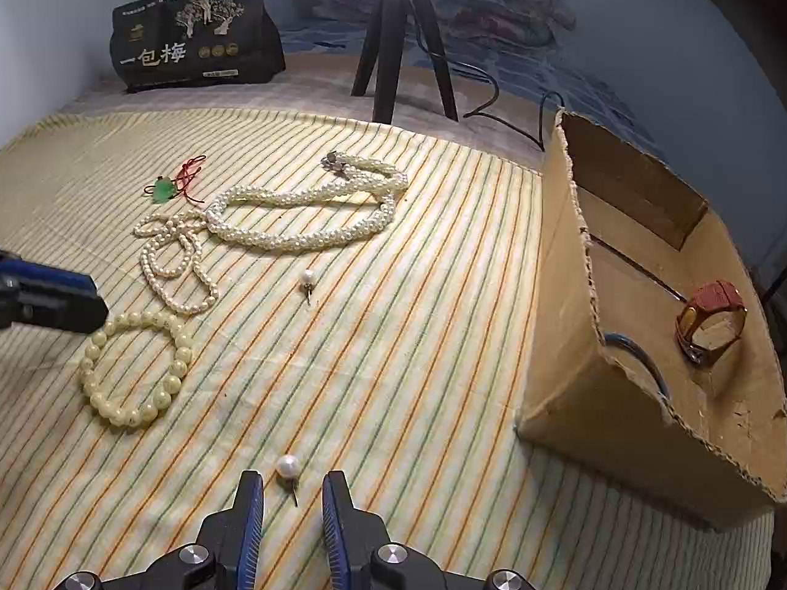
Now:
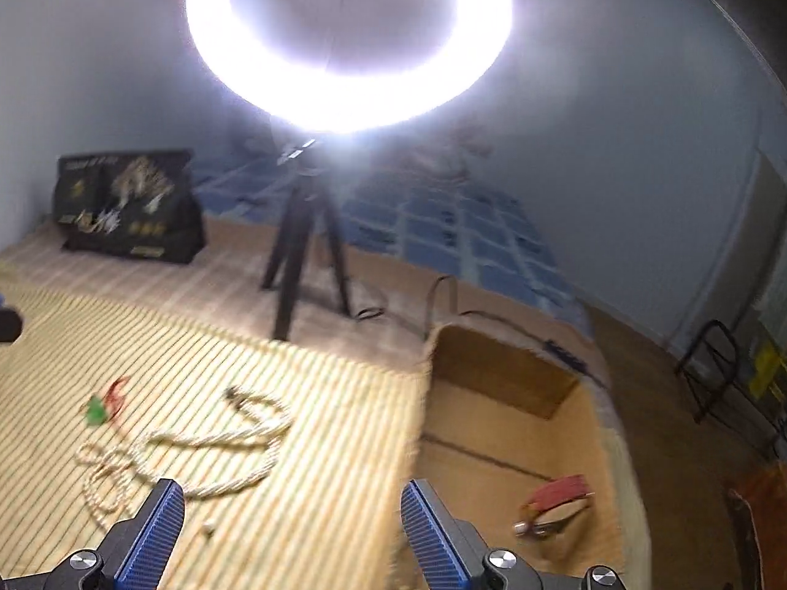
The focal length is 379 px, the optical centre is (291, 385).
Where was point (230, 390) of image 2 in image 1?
[331, 156]
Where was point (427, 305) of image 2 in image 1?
[536, 125]
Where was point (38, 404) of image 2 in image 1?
[95, 199]
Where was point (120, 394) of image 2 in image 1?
[194, 171]
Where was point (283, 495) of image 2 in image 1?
[405, 250]
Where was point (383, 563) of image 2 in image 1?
[565, 307]
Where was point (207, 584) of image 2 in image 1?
[302, 356]
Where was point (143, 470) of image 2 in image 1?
[221, 229]
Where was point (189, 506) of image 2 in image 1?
[283, 261]
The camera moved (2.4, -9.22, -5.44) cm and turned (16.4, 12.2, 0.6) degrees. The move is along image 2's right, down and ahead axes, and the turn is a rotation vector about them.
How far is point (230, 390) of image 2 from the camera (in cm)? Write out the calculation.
Match in image 1: (331, 156)
Lens distortion: too large to triangulate
Depth by eye ≈ 31.6 cm
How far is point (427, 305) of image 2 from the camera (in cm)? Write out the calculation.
Match in image 1: (536, 125)
Lens distortion: too large to triangulate
Depth by eye ≈ 45.7 cm
